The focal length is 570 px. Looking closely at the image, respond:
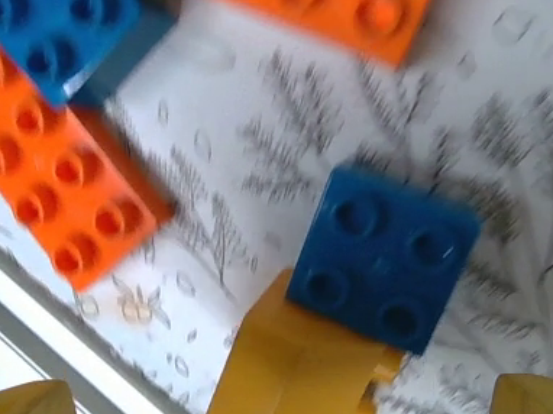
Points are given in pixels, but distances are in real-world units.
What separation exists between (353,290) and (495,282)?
0.118 feet

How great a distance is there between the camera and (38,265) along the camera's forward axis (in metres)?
0.16

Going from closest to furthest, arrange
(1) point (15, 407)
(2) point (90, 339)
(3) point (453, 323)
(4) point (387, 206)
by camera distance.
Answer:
(1) point (15, 407)
(4) point (387, 206)
(3) point (453, 323)
(2) point (90, 339)

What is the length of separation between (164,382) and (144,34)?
9.2cm

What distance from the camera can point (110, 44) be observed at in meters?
0.12

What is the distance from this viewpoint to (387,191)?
11.2cm

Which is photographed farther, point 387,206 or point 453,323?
point 453,323

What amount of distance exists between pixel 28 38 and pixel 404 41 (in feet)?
0.27

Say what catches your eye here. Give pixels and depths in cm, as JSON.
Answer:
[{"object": "small square blue plastic brick", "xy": [385, 256], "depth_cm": 11.3}]

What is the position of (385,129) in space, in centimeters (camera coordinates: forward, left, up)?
(12.8, -2.5, 1.8)

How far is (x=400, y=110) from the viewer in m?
0.13

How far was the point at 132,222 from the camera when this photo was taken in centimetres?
13.7

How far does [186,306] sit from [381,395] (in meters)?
0.06

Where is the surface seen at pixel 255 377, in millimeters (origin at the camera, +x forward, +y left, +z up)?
(113, 4, -34)

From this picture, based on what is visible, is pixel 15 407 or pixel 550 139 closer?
pixel 15 407

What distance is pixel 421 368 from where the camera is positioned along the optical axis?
0.14m

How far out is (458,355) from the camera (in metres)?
0.13

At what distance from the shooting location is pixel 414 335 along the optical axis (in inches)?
4.46
